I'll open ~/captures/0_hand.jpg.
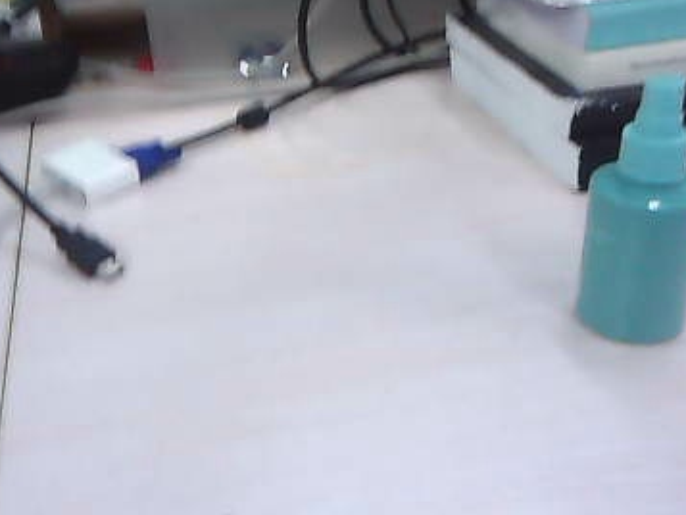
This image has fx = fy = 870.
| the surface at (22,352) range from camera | 40.2 cm |
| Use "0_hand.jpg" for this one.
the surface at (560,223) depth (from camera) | 48.9 cm |
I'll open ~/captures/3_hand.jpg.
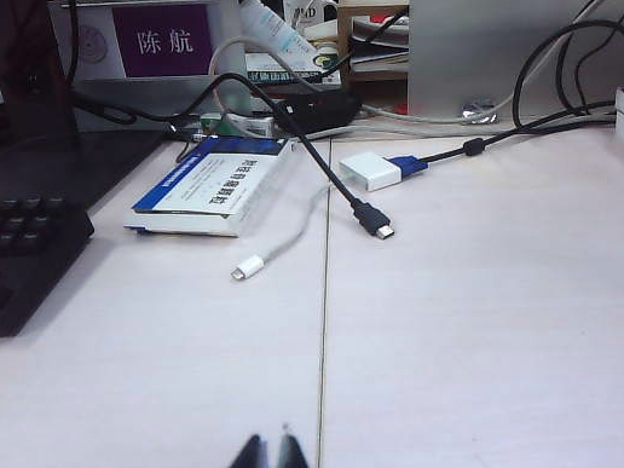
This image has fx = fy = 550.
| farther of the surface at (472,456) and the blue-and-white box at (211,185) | the blue-and-white box at (211,185) |
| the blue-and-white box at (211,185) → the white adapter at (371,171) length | 15.6 cm |
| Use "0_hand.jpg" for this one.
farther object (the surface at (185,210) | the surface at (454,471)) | the surface at (185,210) |
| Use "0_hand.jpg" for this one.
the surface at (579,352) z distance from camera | 39.4 cm |
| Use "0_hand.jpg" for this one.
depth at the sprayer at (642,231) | 36.8 cm |
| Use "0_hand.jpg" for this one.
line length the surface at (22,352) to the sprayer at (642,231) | 28.0 cm |
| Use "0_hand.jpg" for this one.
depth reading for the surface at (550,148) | 54.1 cm |
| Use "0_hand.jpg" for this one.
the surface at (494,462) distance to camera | 33.9 cm |
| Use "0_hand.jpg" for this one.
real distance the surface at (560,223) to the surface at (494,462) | 18.9 cm |
